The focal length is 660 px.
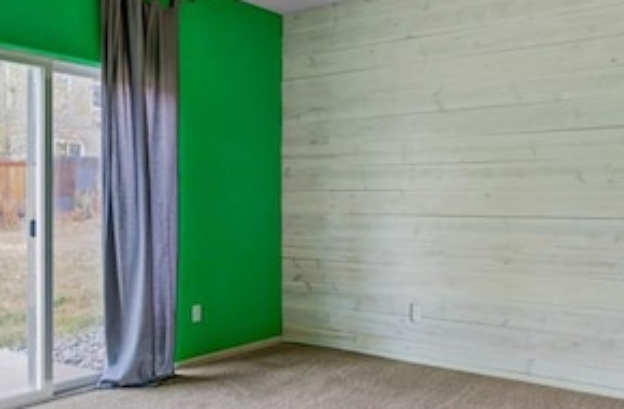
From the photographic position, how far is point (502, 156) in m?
4.37

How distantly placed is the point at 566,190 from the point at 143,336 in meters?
2.78

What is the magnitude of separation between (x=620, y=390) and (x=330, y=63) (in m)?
3.00

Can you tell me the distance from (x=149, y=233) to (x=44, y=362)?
0.96 metres

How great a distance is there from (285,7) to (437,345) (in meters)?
2.83

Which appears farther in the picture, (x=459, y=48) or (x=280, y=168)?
(x=280, y=168)

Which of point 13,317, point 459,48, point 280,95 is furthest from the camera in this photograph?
point 280,95

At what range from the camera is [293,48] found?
5393mm

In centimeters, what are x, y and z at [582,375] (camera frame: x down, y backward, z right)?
(103, -412, 163)

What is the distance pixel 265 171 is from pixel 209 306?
1186mm

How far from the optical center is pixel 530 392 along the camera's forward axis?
13.4 feet

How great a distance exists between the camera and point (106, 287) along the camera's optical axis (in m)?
4.04

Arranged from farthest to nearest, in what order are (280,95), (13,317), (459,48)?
(280,95) → (459,48) → (13,317)

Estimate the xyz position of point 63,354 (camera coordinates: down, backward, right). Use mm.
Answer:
(900, -4039, -1511)

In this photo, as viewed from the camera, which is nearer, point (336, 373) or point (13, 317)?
point (13, 317)

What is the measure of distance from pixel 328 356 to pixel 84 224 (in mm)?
2034

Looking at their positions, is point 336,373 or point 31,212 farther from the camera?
point 336,373

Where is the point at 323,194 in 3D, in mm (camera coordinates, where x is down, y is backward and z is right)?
(-85, -5279, 88)

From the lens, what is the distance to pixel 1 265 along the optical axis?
3.69 meters

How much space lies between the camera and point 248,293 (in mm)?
5193

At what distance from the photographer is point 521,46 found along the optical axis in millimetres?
4260

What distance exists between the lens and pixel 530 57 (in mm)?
4235

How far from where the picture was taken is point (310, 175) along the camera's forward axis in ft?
17.6
